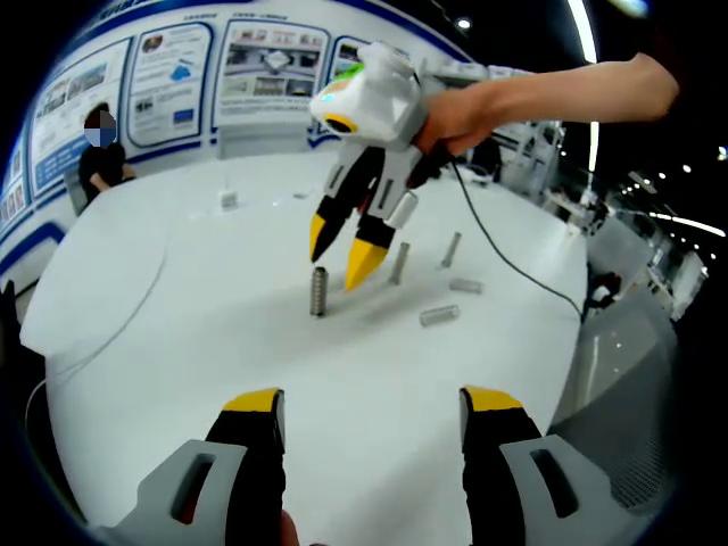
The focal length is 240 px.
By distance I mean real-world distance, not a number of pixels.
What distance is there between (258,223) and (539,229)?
990 mm

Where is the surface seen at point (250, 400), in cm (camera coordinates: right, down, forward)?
(-4.6, 4.7, 7.7)

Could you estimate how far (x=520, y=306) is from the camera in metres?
0.333

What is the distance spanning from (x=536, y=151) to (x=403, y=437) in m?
3.542

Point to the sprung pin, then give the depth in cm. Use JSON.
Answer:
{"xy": [320, 291], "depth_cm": 22.8}

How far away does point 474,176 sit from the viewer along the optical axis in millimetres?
1080

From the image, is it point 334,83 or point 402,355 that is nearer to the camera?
point 334,83

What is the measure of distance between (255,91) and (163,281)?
203.2cm

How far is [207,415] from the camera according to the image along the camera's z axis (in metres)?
0.137

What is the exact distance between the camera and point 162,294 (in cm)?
21.6

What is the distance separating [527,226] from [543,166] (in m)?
2.823

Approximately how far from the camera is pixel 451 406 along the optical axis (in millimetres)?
188

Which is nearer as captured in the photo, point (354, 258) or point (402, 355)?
point (354, 258)

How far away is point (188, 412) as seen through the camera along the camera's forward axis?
13.2 cm

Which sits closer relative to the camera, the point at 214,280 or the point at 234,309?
the point at 234,309

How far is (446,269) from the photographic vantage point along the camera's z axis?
37.5 centimetres

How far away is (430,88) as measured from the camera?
7.499 ft

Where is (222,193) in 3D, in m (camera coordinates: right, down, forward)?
(-0.274, -0.158, 0.373)
